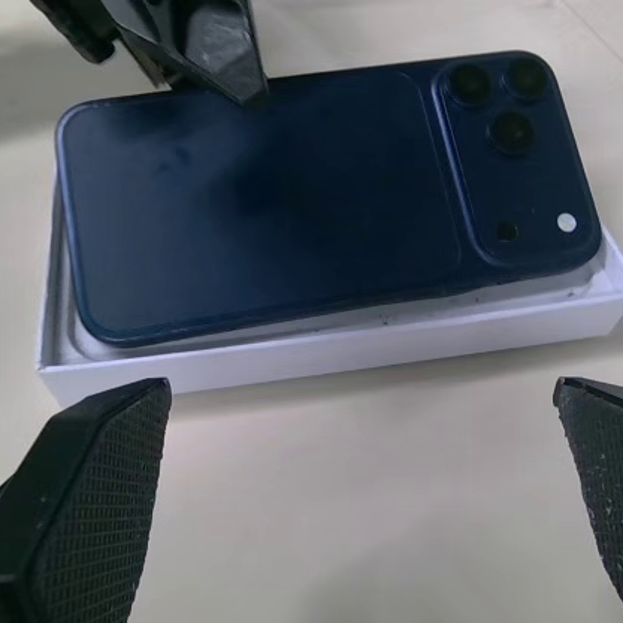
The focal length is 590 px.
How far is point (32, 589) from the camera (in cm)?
5.6
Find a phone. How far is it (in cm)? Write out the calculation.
Position in the image: (420, 180)
Opposite edges: (67, 231), (578, 152)
Size in pixels = √((578 - 67)² + (231 - 152)²) = 517 px
Actual size ≈ 15.8 cm
Distance = focal length × actual size / size in pixels = 590 × 15.8 / 517 = 18.0 cm
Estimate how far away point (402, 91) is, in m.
0.19
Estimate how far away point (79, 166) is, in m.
0.17
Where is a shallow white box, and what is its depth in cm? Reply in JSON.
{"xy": [577, 305], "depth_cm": 17.8}
